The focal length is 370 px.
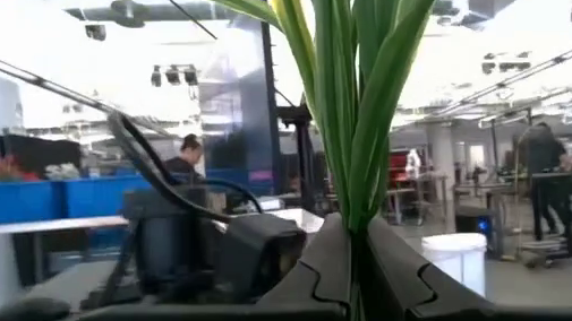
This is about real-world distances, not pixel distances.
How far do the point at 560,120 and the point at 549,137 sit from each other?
203 millimetres

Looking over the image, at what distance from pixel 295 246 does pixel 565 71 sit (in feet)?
15.054

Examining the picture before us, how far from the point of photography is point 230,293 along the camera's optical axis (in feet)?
0.778

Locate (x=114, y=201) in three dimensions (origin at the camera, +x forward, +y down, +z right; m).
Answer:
(1.989, 0.218, -0.889)

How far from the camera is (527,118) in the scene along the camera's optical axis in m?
3.796

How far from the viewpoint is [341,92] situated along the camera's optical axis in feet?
0.293

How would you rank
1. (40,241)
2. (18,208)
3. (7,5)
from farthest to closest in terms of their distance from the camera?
(7,5)
(40,241)
(18,208)

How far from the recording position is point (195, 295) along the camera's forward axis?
9.94 inches

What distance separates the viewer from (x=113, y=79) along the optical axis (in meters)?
3.967

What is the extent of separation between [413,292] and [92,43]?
174.35 inches

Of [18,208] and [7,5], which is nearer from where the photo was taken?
[18,208]

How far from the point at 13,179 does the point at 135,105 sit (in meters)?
2.147

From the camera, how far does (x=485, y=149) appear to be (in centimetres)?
401.8

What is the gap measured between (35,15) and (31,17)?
4.5cm

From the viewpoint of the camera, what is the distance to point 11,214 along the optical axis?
73.08 inches

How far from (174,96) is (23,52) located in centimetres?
134.2

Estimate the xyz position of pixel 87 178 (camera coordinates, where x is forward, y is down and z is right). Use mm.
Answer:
(1995, 93, -1027)

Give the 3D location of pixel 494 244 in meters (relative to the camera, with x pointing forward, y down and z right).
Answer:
(3.949, 0.970, 2.396)

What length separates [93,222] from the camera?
195.8cm

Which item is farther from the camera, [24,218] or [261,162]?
[24,218]

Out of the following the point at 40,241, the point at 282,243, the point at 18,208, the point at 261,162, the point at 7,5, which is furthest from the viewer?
the point at 7,5

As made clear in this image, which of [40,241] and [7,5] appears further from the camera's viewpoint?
[7,5]

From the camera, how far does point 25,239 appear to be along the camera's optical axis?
2.508m
